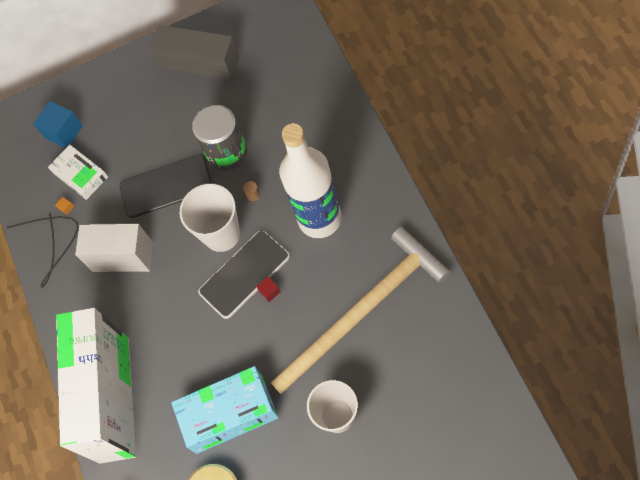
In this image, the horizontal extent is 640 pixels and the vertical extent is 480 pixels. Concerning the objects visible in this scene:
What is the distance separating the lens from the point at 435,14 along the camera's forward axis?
252.0cm

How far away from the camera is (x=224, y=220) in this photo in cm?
160.0

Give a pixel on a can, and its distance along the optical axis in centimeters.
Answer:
[220,137], 154.1 centimeters

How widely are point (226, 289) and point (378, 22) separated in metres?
1.240

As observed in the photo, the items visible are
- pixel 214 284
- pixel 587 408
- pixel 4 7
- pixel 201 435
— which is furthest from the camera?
pixel 587 408

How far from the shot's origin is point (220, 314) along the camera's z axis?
5.026ft

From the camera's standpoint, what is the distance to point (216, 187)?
1515 millimetres

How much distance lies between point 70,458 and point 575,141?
145.7 cm

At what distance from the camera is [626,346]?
2098 mm

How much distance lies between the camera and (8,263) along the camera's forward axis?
2.400 meters

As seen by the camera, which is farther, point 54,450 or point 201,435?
point 54,450

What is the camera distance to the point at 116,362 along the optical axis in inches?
57.25

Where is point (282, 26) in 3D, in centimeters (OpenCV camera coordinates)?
(-7.1, -40.3, 174.3)

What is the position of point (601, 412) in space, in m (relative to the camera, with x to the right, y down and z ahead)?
(0.630, 0.386, 2.066)

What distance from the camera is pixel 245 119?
1676mm

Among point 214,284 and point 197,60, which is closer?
point 214,284

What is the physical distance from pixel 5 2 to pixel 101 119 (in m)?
0.263

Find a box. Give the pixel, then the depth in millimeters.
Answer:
(78, 172), 1649 millimeters

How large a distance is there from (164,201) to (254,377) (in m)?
0.384
